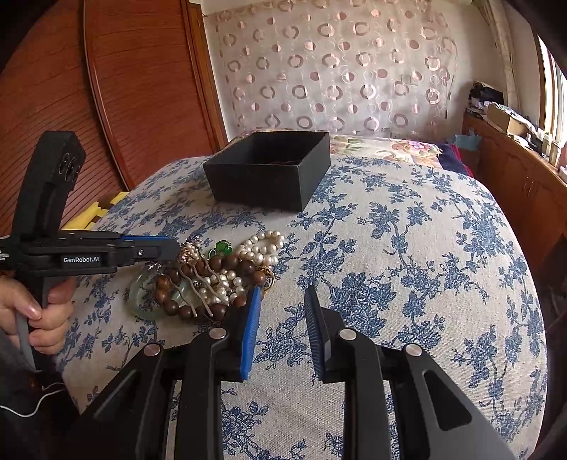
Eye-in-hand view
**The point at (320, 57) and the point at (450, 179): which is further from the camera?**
point at (320, 57)

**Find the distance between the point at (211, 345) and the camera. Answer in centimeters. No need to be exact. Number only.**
7

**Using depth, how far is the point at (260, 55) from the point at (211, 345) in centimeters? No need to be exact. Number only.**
232

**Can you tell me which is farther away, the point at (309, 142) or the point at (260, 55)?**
point at (260, 55)

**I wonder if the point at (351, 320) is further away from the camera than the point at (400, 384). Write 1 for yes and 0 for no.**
1

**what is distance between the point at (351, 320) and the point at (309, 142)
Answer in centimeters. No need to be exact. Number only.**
25

